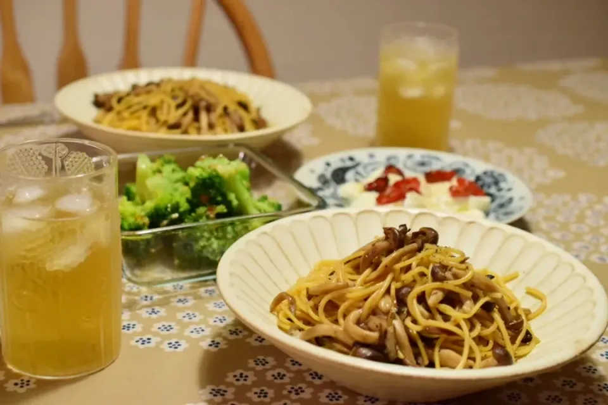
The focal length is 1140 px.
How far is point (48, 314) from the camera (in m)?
0.682
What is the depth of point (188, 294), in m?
0.796
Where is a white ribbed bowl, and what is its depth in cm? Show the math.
Location: (256, 87)
Opposite edges: (56, 107), (311, 107)
Size in pixels = 311 - 56 = 255 px
Physical size ≈ 24.0 cm
Depth = focal length × physical size / size in pixels = 1140 × 24.0 / 255 = 107.3 cm
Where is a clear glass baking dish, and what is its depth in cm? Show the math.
Location: (204, 236)
Opposite edges: (124, 262), (291, 177)
Size in pixels = √((291 - 124)² + (262 - 177)²) = 187 px
Physical size ≈ 13.1 cm
Depth = focal length × physical size / size in pixels = 1140 × 13.1 / 187 = 79.9 cm
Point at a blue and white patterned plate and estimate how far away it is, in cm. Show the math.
Location: (418, 162)
Opposite edges: (304, 164), (530, 191)
Size in pixels = √((530 - 304)² + (191 - 164)²) = 228 px
Physical size ≈ 19.4 cm
Depth = focal length × physical size / size in pixels = 1140 × 19.4 / 228 = 97.0 cm
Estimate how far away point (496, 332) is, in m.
0.711
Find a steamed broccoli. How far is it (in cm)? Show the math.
Location: (191, 205)
Opposite edges: (120, 209), (278, 203)
Size in pixels = √((278 - 120)² + (209 - 203)²) = 158 px
Physical size ≈ 11.5 cm
Depth = focal length × physical size / size in pixels = 1140 × 11.5 / 158 = 83.0 cm
